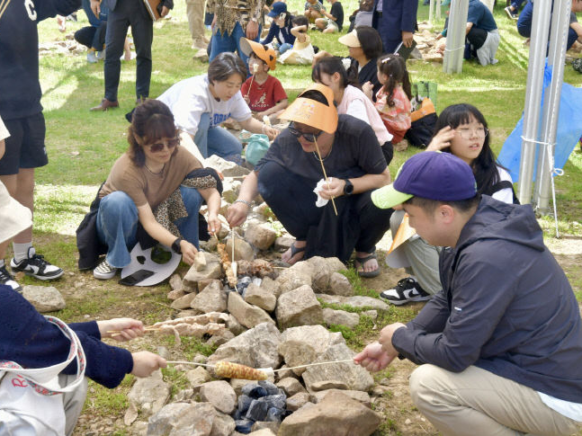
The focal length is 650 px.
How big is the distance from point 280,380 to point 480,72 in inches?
323

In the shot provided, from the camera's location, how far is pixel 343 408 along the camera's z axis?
2691mm

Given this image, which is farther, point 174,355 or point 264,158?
point 264,158

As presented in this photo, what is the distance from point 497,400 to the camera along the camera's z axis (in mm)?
2361

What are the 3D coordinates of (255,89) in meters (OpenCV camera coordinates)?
(-0.39, -1.42, 7.15)

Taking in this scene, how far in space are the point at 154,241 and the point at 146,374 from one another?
6.30 ft

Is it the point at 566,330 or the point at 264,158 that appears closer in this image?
the point at 566,330

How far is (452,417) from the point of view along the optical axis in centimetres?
244

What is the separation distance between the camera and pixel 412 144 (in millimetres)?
7038

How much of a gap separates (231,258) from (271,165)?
26.8 inches

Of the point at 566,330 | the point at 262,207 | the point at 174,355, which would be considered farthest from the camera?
the point at 262,207

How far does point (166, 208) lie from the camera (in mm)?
4240

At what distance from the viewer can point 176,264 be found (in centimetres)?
432

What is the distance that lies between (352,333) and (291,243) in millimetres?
1302

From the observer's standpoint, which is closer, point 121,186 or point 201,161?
point 121,186

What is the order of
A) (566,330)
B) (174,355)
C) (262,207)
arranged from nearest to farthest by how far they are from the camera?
(566,330) < (174,355) < (262,207)

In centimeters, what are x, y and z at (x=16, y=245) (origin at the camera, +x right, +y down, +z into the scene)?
(-180, 18, 423)

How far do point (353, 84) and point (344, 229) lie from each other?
4.89 ft

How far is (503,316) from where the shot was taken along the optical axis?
7.54 ft

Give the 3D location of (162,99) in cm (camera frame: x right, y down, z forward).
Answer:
(-105, -97, 526)

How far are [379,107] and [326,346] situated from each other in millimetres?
3957

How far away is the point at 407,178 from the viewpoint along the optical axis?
7.92ft

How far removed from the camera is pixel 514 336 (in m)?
2.32
